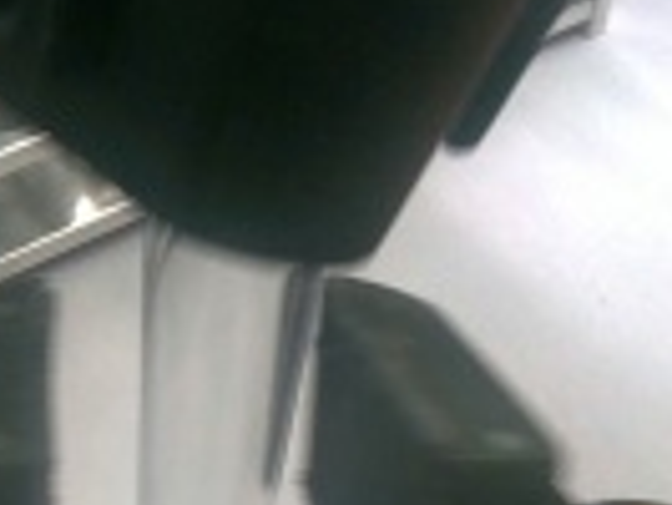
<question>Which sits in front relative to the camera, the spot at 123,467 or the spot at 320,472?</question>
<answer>the spot at 320,472</answer>
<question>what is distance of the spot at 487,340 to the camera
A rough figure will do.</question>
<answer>26cm</answer>
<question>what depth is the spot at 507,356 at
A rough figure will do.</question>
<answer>26cm</answer>
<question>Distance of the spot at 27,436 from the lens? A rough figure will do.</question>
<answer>8cm</answer>
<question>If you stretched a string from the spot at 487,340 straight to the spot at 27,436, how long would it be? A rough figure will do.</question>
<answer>19cm</answer>
